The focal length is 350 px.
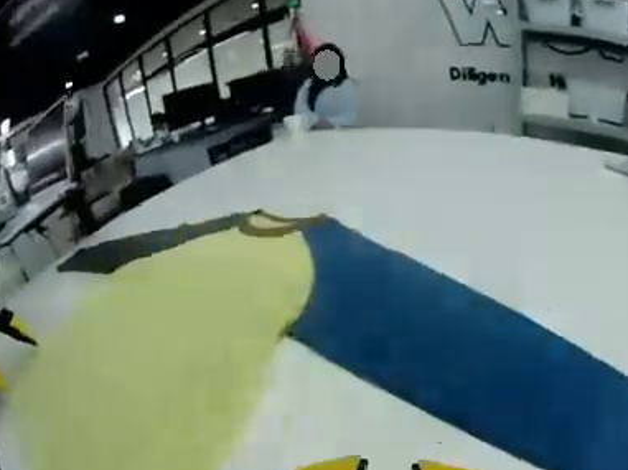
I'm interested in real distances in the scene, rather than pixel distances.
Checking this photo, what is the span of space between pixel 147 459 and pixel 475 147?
82.1cm

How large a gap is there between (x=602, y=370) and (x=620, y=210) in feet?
1.166

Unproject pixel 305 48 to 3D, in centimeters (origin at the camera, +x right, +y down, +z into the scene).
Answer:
(-13.1, -151.0, 255.0)

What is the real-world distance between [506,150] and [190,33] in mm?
5047

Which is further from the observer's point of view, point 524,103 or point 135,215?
point 524,103

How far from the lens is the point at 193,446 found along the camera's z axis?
0.623 feet

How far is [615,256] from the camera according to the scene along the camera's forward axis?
0.277 metres

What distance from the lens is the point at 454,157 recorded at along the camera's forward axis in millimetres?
678

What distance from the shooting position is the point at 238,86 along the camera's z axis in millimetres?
3702

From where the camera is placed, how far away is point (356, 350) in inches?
9.49

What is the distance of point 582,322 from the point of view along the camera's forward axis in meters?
0.210

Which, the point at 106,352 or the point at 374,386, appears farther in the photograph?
the point at 106,352

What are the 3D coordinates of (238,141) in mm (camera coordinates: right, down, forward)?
(-566, -695, 2470)

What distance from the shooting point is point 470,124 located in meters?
2.378

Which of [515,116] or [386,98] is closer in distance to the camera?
[515,116]

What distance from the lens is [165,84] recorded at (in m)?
4.921

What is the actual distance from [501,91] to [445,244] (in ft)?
7.834

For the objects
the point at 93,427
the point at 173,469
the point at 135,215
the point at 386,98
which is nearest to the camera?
the point at 173,469

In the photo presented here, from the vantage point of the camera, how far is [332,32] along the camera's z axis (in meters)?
2.501

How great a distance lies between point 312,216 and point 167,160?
2.468 metres

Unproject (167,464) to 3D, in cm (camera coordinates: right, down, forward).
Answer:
(-10.5, 14.0, 17.9)

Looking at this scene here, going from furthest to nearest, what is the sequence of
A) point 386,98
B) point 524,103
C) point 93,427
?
point 386,98 > point 524,103 > point 93,427

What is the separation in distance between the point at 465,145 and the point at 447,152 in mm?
82
